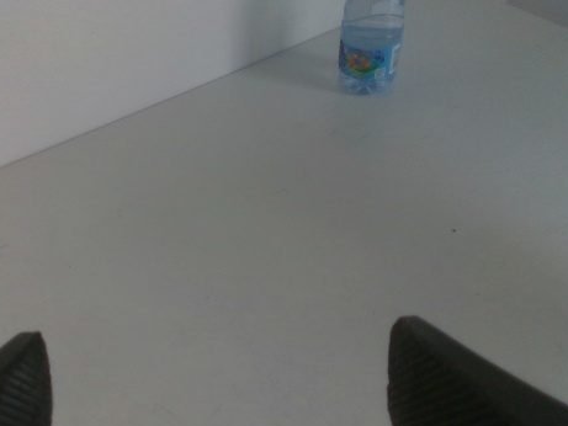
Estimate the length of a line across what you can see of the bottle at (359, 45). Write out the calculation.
Real span ≈ 6.5 cm
Endpoints: (338, 44), (399, 48)
Span in pixels = √((399 - 338)² + (48 - 44)²) = 61 px
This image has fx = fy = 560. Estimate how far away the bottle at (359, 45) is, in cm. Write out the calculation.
Depth = focal length · real span / span in pixels = 560 · 6.5 / 61 = 59.7 cm
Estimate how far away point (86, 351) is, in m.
0.449
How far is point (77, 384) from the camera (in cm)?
42.9
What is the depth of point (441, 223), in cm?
49.8
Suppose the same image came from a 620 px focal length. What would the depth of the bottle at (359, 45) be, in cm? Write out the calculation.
Depth = focal length · real span / span in pixels = 620 · 6.5 / 61 = 66.1 cm
